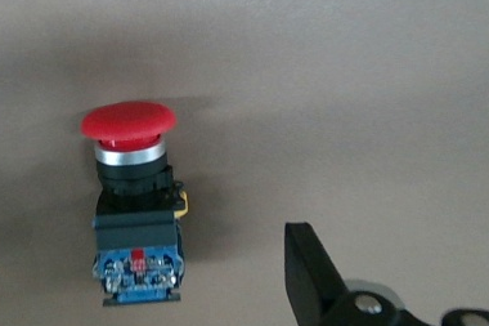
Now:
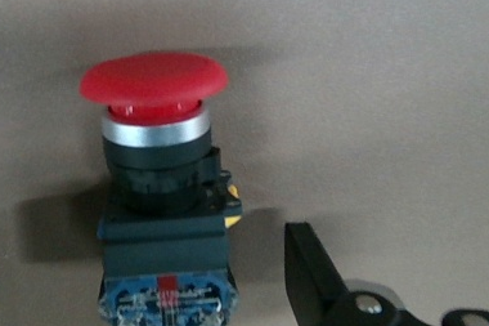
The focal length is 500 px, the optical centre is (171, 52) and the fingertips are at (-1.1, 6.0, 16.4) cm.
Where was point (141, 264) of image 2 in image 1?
[120, 242]
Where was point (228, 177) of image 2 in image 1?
[179, 185]
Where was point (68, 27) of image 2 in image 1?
[69, 68]
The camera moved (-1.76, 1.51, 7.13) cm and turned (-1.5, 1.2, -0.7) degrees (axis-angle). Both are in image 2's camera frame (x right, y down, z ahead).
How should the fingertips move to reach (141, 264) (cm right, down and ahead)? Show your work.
Match in image 1: (120, 242)
Lens distortion: small
With the camera's turn undone = (120, 242) rotated by (1.5, -1.2, 0.7) degrees = (108, 227)
Parallax in y = 227 − 264 = -37 px
Pixels from centre = 227 − 52 = 175 px
Depth = (focal length × move down − pixels from centre × move ahead) / parallax = (500 × 1.51 − 175 × 7.13) / (-37) = (755 − 1247.75) / (-37) = -492.75 / (-37) = 13.3 cm
Right of the camera = (x − centre x) × depth / focal length = (141 − 171) × 13.3 / 500 = -0.8 cm
Down from the camera = (y − centre y) × depth / focal length = (264 − 52) × 13.3 / 500 = 5.6 cm
From the fingertips = (right, down, depth) − fingertips = (-0.8, 5.6, 13.3) − (-1.1, 6.0, 16.4) = (0.3, -0.4, -3.1) cm
Between the fingers? maybe
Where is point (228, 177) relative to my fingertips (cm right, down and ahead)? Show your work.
Match in image 1: (179, 185)
Lens distortion: small
With the camera's turn undone = (179, 185) rotated by (1.5, -1.2, 0.7) degrees = (167, 171)
Parallax in x = 167 − 228 = -61 px
Pixels from centre = 167 − 171 = -4 px
Depth = (focal length × move right − pixels from centre × move ahead) / parallax = (500 × (-1.76) − (-4) × 7.13) / (-61) = (-880 − (-28.52)) / (-61) = -851.48 / (-61) = 14.0 cm
Right of the camera = (x − centre x) × depth / focal length = (228 − 171) × 14.0 / 500 = 1.6 cm
Down from the camera = (y − centre y) × depth / focal length = (177 − 52) × 14.0 / 500 = 3.5 cm
From the fingertips = (right, down, depth) − fingertips = (1.6, 3.5, 14.0) − (-1.1, 6.0, 16.4) = (2.7, -2.5, -2.4) cm
Between the fingers? no
